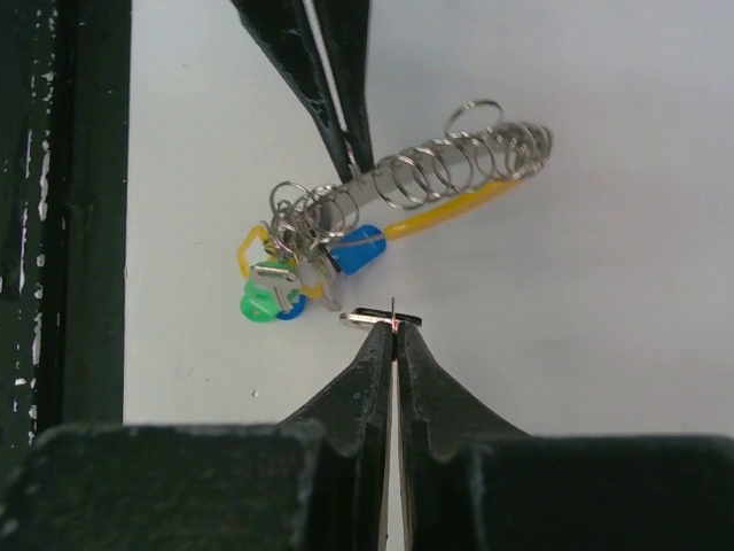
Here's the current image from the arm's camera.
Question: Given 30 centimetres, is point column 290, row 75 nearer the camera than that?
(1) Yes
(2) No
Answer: 1

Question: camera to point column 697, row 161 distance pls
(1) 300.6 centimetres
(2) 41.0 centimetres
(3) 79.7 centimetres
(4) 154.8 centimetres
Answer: 2

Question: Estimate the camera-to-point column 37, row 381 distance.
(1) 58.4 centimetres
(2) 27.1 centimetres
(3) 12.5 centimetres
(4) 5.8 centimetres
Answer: 2

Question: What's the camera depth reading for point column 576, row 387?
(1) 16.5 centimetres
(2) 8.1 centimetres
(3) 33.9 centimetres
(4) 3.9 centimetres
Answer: 3

